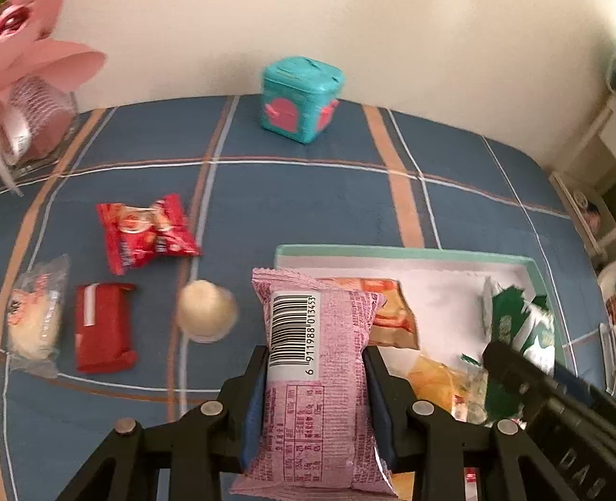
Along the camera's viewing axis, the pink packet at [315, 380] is 0.09 meters out.
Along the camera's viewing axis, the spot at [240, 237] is 0.25 meters out.
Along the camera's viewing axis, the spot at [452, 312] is 0.24 meters out.
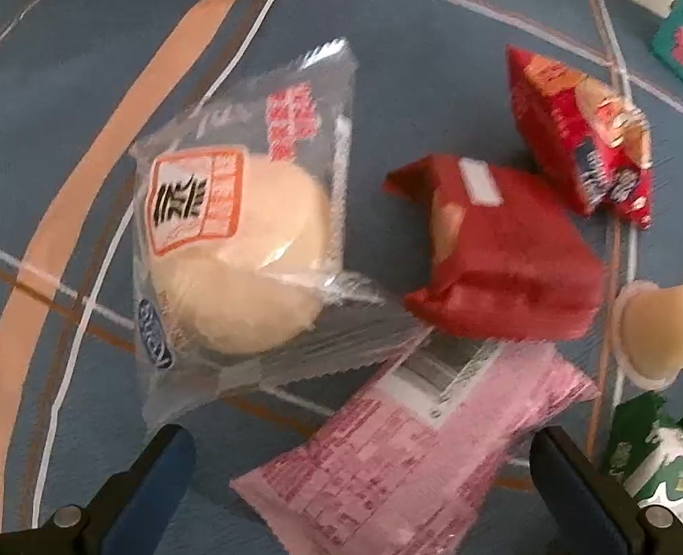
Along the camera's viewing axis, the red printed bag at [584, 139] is 0.11 meters out.
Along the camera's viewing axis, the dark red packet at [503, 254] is 0.09 meters out.
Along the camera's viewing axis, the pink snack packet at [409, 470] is 0.09 meters out.
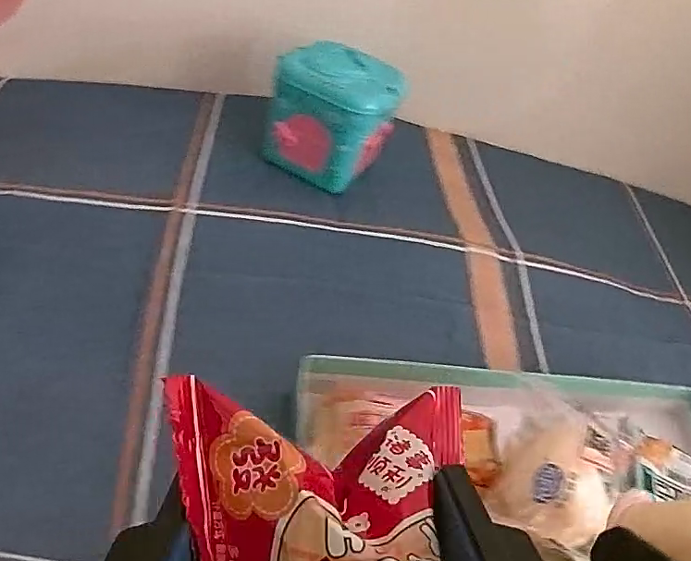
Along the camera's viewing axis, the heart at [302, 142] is 0.39 meters out.
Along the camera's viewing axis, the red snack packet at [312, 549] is 0.09 meters out.
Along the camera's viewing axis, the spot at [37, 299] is 0.28 meters out.
